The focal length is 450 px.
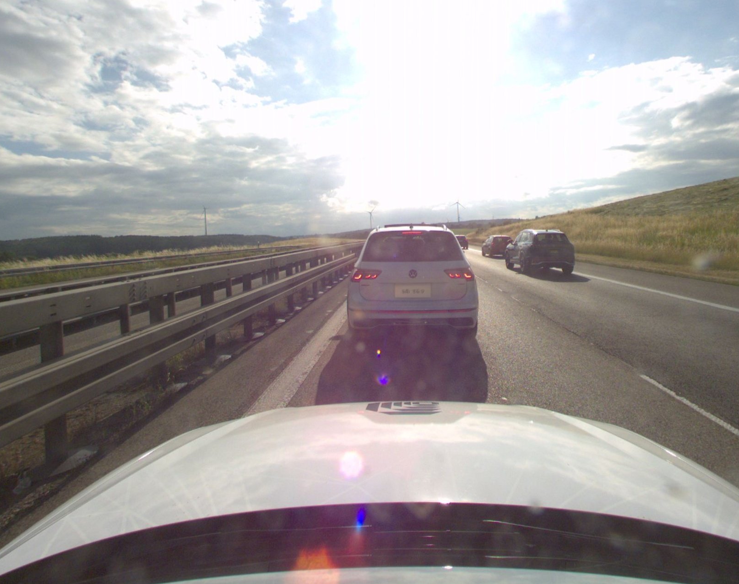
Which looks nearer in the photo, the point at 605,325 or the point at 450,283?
the point at 450,283

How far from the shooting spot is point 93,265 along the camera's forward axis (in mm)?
24165

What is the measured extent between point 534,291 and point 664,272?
7.96 metres

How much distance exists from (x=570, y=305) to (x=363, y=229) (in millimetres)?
5541

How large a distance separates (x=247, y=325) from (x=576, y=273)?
13.2m

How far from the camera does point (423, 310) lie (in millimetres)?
5637

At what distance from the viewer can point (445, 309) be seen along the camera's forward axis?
5587 millimetres

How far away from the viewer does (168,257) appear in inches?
1233

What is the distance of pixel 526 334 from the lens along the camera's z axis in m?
6.55

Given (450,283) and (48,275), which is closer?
(450,283)

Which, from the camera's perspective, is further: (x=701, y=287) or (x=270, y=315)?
(x=701, y=287)

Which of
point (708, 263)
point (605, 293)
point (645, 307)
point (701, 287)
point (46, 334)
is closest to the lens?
point (46, 334)

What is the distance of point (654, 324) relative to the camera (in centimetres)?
714

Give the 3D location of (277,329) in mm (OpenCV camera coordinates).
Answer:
(-1526, 601, 7818)

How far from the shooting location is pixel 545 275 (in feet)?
50.3

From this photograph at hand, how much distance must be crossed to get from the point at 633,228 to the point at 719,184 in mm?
42986

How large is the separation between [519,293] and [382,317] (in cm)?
605

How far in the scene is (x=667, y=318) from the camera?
7455 millimetres

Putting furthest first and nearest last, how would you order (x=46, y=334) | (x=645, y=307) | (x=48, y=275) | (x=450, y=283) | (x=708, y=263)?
1. (x=48, y=275)
2. (x=708, y=263)
3. (x=645, y=307)
4. (x=450, y=283)
5. (x=46, y=334)

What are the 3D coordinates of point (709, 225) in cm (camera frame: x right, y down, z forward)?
(2356, -445, 2910)

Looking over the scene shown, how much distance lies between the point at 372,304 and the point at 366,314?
243mm

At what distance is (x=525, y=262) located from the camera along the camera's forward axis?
16093 mm

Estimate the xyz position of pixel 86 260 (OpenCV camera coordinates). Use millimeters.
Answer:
(-14983, -1774, 24712)
